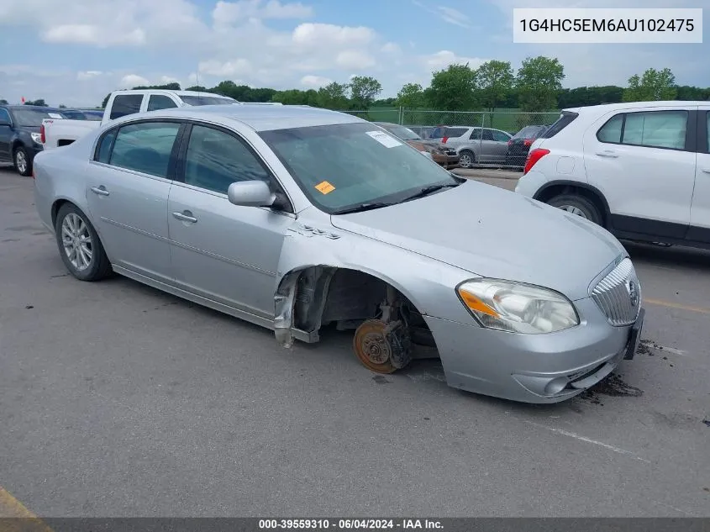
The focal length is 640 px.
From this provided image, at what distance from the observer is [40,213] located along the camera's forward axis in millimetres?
6262

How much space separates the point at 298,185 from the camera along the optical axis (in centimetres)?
420

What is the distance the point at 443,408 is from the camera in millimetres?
3641

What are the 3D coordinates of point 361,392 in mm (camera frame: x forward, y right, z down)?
(3842, 40, 761)

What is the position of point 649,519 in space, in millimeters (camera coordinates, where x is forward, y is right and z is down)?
(2691, 1235, 1066)

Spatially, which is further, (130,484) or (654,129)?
(654,129)

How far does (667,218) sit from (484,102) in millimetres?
39289

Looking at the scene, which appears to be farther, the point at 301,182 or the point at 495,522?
the point at 301,182

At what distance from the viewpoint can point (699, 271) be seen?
689 centimetres

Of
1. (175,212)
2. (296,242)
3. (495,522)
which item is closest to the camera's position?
(495,522)

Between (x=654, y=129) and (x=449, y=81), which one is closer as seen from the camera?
(x=654, y=129)

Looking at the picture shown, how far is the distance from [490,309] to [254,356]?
5.72ft

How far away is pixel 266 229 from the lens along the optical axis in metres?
4.18

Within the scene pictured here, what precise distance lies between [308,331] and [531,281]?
1.54 m

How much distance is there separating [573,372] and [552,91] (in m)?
37.7

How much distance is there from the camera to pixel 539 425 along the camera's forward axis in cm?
346

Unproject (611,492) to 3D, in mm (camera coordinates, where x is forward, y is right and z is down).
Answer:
(2873, 1149, 1014)

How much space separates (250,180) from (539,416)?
2.36 meters

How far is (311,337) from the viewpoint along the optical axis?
4227 mm

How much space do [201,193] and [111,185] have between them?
1.16 m

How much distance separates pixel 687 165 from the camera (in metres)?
6.57

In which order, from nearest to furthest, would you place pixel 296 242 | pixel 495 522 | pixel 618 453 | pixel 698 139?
1. pixel 495 522
2. pixel 618 453
3. pixel 296 242
4. pixel 698 139

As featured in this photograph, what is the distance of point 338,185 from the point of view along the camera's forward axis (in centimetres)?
431
